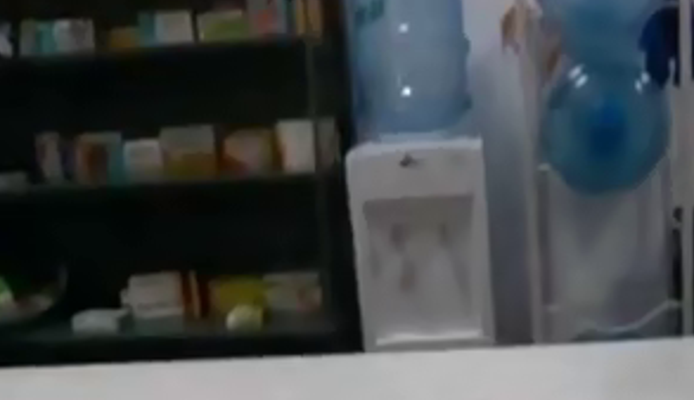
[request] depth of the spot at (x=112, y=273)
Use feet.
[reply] 7.3
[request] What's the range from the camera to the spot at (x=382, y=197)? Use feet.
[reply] 5.5
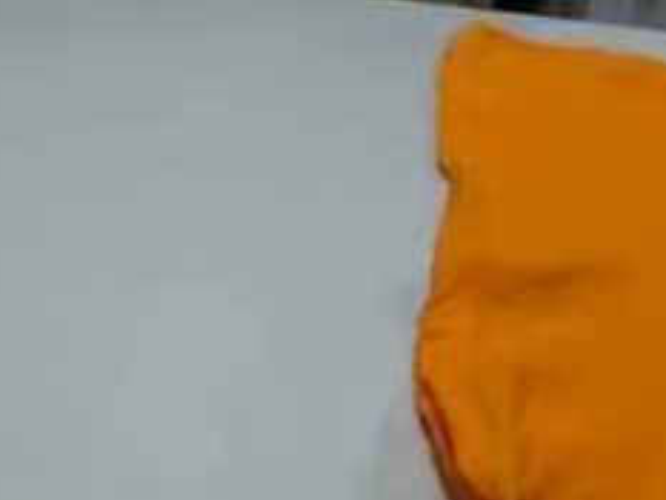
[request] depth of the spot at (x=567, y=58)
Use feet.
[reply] 1.8
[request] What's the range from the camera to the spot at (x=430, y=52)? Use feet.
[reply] 1.9
